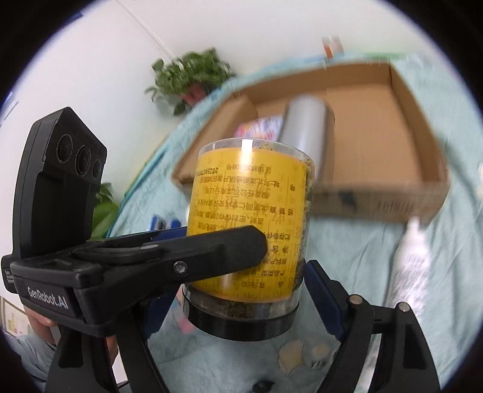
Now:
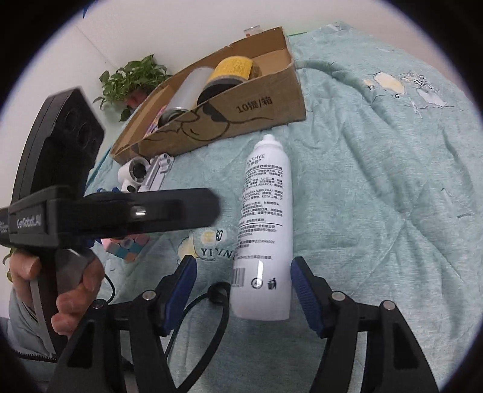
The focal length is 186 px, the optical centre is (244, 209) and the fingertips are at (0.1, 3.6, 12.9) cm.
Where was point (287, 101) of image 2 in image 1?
[425, 212]
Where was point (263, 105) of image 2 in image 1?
[404, 209]
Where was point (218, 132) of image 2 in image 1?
[338, 212]
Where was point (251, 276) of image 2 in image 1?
out of view
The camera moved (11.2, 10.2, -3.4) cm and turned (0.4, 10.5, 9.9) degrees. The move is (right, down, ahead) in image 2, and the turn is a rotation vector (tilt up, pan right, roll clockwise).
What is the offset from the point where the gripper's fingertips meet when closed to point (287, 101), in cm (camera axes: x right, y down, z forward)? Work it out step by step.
Same point in image 1: (425, 212)
Lens distortion: too large to triangulate
Depth: about 19.1 cm
Right of the camera: about 5.2 cm
Down from the camera: about -12.9 cm
From the fingertips = (right, down, depth) - fingertips = (5.2, -12.9, 19.1) - (0.1, 3.6, 12.9) = (5.1, -16.5, 6.2) cm
Between the fingers? no
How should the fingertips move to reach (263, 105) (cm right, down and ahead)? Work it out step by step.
Same point in image 1: (404, 209)
Lens distortion: too large to triangulate
Depth: about 20.2 cm
Right of the camera: about 2.4 cm
Down from the camera: about -12.8 cm
From the fingertips = (right, down, depth) - fingertips = (2.4, -12.8, 20.2) - (0.1, 3.6, 12.9) = (2.3, -16.4, 7.3) cm
Between the fingers? no
